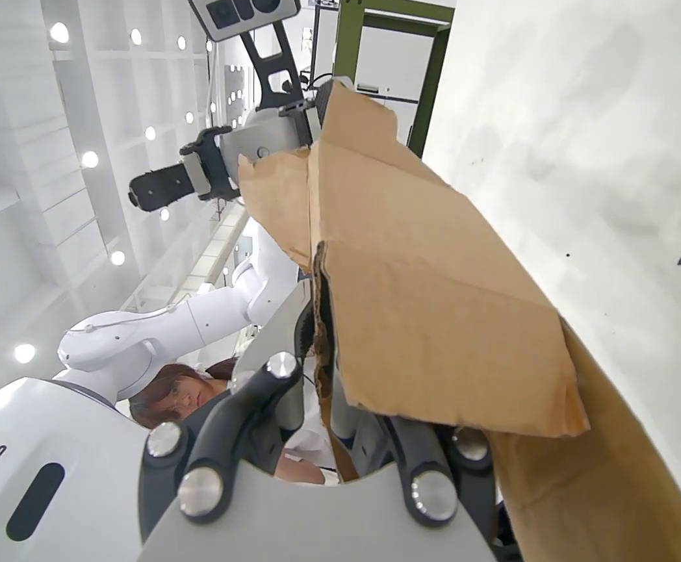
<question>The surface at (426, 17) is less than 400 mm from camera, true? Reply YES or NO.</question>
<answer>NO</answer>
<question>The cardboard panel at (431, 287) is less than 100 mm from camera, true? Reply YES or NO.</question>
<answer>YES</answer>
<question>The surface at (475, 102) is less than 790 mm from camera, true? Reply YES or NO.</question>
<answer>YES</answer>
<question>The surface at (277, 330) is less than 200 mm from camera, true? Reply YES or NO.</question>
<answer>YES</answer>
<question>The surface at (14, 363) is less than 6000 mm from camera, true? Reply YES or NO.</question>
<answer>YES</answer>
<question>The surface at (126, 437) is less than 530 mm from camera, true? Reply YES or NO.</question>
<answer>YES</answer>
